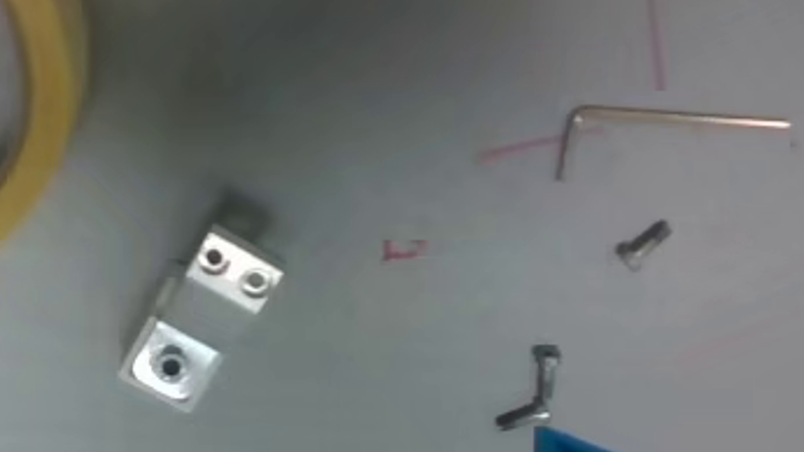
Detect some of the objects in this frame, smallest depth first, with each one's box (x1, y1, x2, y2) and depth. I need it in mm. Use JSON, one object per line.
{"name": "silver metal bracket", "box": [119, 226, 284, 412], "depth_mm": 356}
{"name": "small metal screw", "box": [615, 219, 671, 273], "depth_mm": 378}

